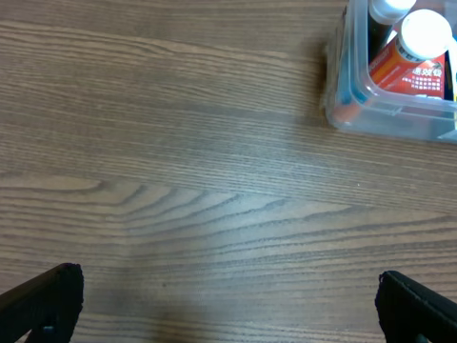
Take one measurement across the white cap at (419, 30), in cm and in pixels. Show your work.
Actual span: about 3.4 cm
Endpoints: (402, 22), (448, 45)
Span in pixels = sqrt((448 - 402)^2 + (45 - 22)^2) = 51 px
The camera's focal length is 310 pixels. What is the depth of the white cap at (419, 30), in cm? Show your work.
Depth = focal length * actual span / span in pixels = 310 * 3.4 / 51 = 20.7 cm
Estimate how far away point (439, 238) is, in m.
0.319
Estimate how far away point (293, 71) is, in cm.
34.3
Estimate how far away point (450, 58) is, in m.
0.327
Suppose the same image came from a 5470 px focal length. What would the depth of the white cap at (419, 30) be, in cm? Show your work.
Depth = focal length * actual span / span in pixels = 5470 * 3.4 / 51 = 364.7 cm
